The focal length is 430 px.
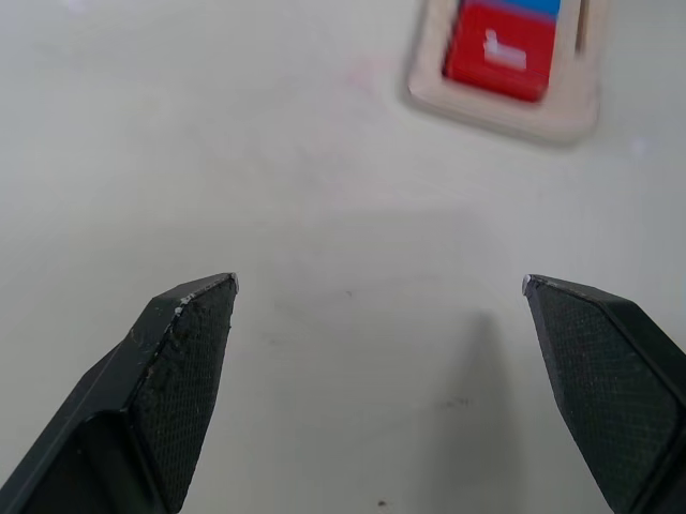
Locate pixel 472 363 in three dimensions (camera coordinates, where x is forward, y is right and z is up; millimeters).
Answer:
(112, 34, -28)

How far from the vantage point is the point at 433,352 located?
113 mm

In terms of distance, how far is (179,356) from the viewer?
0.070 meters

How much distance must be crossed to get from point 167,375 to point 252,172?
0.079 meters

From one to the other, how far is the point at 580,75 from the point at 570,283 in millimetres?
80

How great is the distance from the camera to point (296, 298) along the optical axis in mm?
117

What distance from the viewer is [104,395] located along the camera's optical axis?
5.8 centimetres

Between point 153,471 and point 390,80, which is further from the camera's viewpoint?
point 390,80

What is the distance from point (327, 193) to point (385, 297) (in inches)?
1.42

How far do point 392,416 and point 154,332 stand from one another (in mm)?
64

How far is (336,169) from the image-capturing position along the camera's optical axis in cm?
13.1

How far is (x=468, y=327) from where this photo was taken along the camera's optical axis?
4.56 inches

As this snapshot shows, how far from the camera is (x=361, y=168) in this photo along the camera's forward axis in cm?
13.1

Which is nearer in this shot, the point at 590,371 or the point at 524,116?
the point at 590,371

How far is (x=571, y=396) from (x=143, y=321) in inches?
3.11

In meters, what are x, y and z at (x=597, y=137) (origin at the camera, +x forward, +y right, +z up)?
(0.132, 0.080, 0.038)

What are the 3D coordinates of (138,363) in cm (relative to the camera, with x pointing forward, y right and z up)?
(6.2, -3.0, -1.5)

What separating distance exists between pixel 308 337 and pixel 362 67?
0.090 meters

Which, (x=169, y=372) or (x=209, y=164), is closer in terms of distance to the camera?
(x=169, y=372)

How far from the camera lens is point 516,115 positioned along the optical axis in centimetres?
12.9

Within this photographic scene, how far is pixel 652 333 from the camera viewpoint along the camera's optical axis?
67mm
